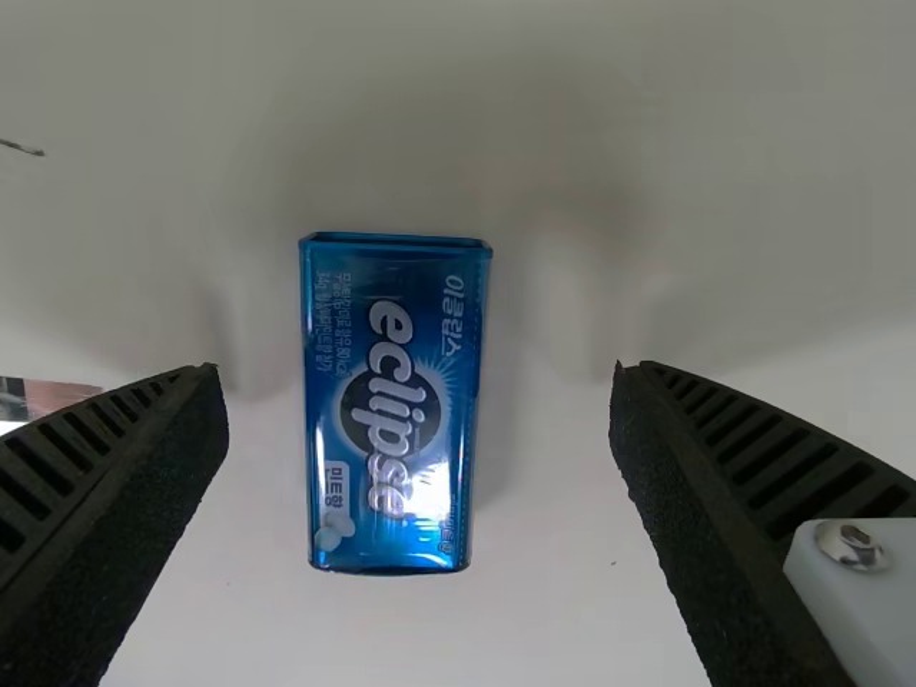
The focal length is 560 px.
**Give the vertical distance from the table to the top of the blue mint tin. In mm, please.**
24mm

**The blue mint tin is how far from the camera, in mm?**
120mm

